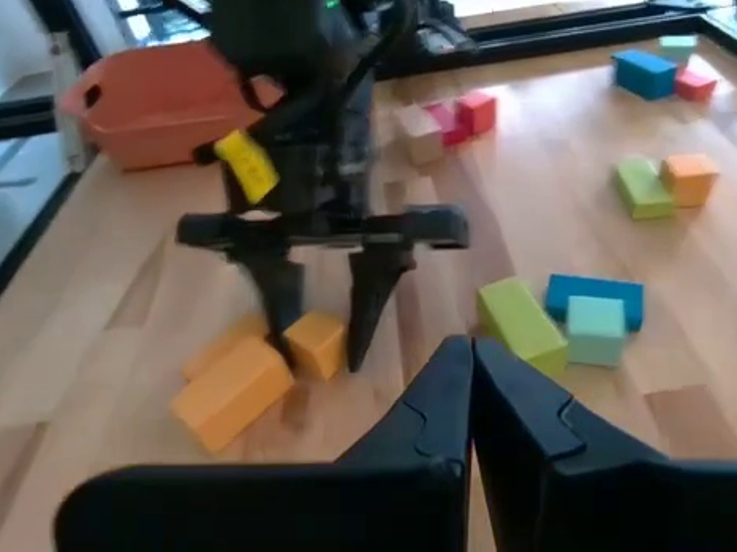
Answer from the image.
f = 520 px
**To back away from the cube seen at [597, 329], should the gripper move toward the right or left side of the image?**
Left

**Should a person facing the camera turn right to look at the green block seen at [513, 315]?**
No

**If this image were projected onto a see-through screen, is the cube seen at [597, 329] on the right or left for viewers behind the screen?**
Left

